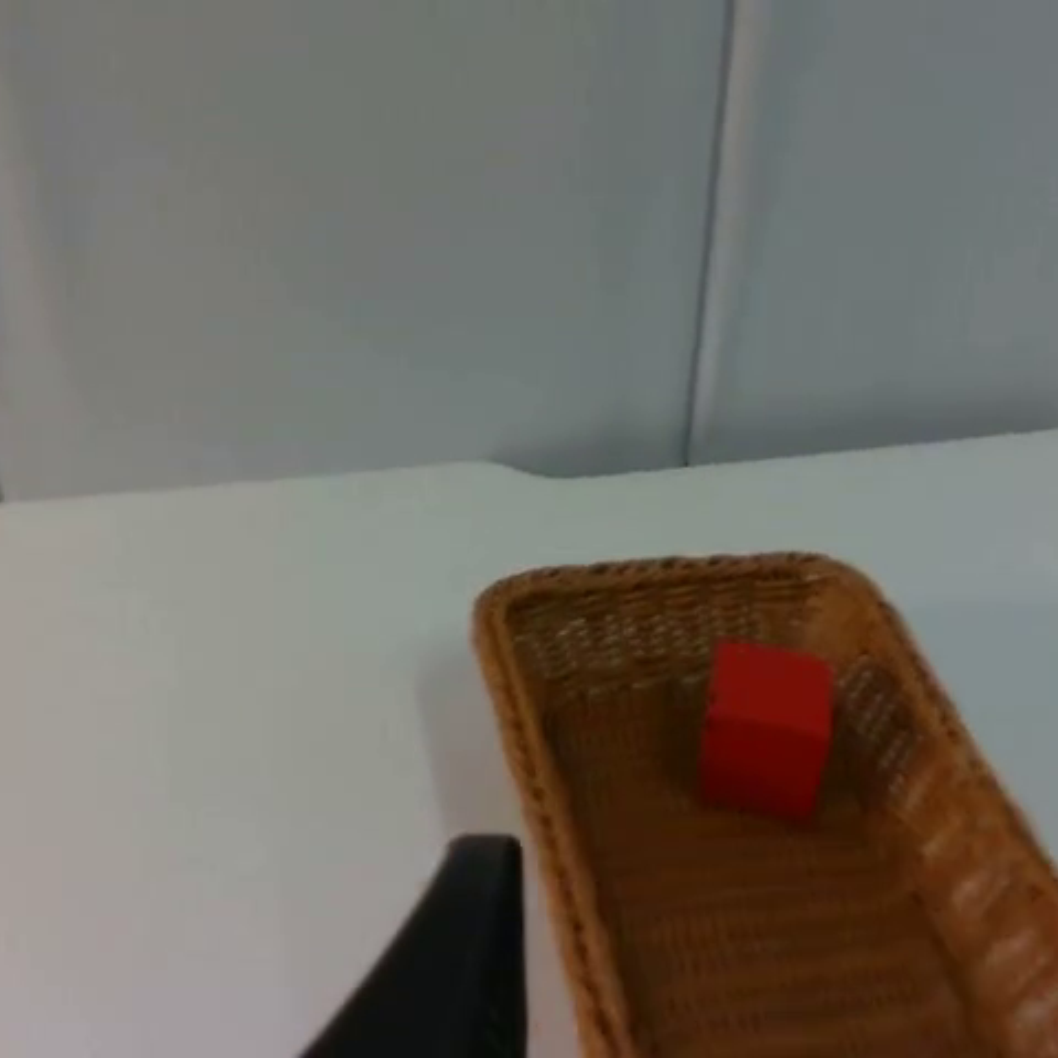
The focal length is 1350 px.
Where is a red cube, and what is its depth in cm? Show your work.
Position in the image: (765, 724)
Edge pixels: (755, 812), (779, 648)
Size in pixels = √((779 − 755)² + (812 − 648)²) = 166 px
True size ≈ 6.9 cm
Depth = focal length × true size / size in pixels = 1350 × 6.9 / 166 = 56.1 cm
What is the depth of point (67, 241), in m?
0.67
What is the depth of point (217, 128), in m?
0.65
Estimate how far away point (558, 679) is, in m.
0.63
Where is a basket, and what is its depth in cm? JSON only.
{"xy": [953, 818], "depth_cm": 53.7}
